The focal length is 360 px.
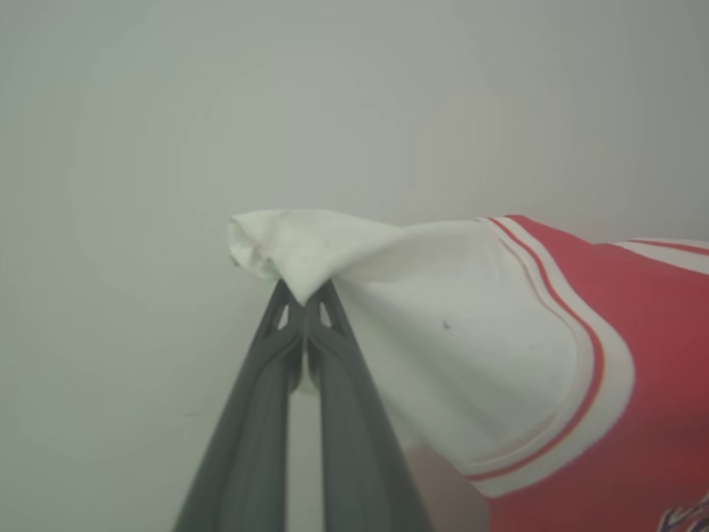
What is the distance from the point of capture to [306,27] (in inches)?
10.97

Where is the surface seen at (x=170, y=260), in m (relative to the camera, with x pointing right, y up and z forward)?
(-0.138, 0.004, 0.258)

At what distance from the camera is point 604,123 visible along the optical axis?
1.237 feet

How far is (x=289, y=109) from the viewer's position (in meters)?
0.270

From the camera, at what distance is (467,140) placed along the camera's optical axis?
34.5 cm

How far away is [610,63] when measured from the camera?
0.349 m

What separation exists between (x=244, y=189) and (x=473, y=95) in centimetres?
22.7

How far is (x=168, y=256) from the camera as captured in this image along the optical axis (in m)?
0.256

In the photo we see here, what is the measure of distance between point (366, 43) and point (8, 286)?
0.344 m

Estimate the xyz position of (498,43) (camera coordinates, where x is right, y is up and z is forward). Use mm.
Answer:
(126, 197, 320)

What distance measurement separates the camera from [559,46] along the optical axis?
332mm

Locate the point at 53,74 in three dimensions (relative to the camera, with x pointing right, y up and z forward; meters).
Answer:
(-0.198, 0.126, 0.210)

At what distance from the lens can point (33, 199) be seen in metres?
0.230

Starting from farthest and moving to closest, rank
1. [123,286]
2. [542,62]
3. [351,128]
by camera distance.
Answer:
[542,62] → [351,128] → [123,286]

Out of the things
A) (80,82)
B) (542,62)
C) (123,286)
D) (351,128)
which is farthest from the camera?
(542,62)

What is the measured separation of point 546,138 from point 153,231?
0.369 m

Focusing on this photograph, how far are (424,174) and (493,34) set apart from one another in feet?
0.445

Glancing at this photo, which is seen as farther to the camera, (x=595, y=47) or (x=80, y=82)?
(x=595, y=47)

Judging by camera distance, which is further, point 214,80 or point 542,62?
point 542,62

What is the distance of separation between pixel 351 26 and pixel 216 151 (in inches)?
6.20

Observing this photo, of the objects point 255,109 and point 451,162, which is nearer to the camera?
point 255,109

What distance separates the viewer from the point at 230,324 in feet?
0.918

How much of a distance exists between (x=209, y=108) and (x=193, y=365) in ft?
0.656
